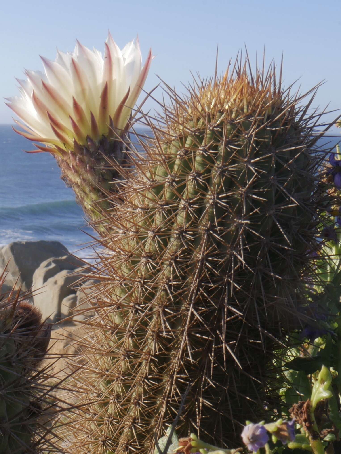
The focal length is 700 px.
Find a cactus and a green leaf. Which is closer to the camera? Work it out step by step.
Cactus: pixel (203, 267), depth ≈ 49.3 cm
Green leaf: pixel (321, 387), depth ≈ 44.0 cm
Compare the depths: 44.0 < 49.3
Closer to the camera: green leaf
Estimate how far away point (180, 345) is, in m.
0.497
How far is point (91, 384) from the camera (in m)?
0.562
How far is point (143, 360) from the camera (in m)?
0.514
